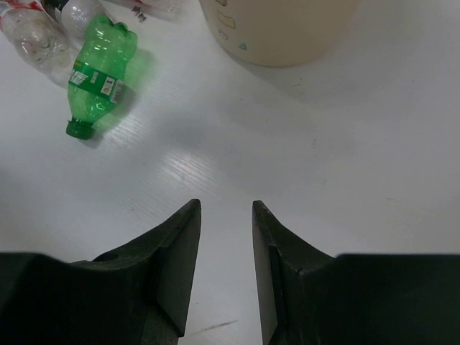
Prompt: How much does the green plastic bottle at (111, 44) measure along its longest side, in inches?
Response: I make the green plastic bottle at (111, 44) about 6.1 in.

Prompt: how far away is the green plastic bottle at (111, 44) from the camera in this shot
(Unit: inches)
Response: That's 13.9 in.

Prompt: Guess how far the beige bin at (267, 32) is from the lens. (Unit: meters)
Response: Estimated at 0.330 m.

